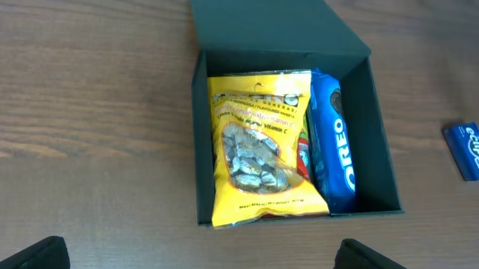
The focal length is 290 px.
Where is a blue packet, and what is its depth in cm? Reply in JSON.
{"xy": [334, 172], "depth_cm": 33.1}
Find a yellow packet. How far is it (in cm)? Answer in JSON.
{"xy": [260, 103], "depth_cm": 29.5}
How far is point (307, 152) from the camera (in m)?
0.343
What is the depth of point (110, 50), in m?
0.377
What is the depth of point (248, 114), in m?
0.289
